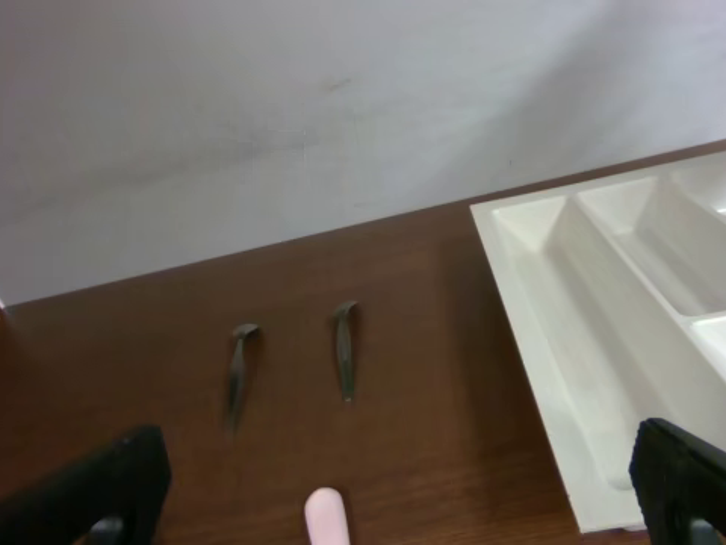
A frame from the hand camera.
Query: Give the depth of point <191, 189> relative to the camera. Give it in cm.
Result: 63.1 centimeters.
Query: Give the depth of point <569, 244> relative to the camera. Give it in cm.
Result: 43.0 centimeters.
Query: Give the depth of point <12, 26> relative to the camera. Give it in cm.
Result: 55.3 centimeters.
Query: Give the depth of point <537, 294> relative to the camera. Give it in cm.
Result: 41.1 centimeters.
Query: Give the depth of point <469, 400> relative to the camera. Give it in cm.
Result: 32.5 centimeters.
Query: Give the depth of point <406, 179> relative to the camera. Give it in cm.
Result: 61.6 centimeters.
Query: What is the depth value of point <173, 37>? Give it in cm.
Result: 55.2 centimeters.
